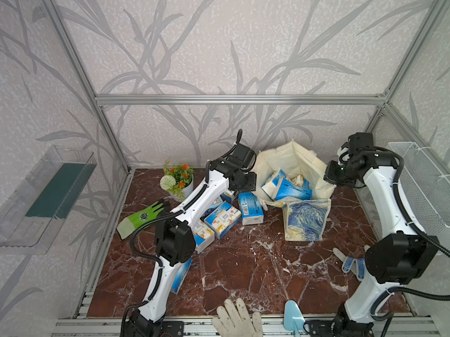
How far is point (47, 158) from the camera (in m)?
0.73
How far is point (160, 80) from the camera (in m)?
0.92
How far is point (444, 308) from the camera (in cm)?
73.1
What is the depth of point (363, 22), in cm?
77.6
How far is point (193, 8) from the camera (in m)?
0.74
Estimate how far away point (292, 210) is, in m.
0.88
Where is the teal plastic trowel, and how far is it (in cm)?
(294, 321), 77.4 cm
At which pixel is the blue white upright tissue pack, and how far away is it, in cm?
(251, 207), 97.4 cm
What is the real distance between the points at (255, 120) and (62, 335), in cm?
108.0
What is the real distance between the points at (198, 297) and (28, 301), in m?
0.50
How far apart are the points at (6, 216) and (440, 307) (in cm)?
129.3
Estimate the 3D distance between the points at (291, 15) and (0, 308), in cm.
118.3
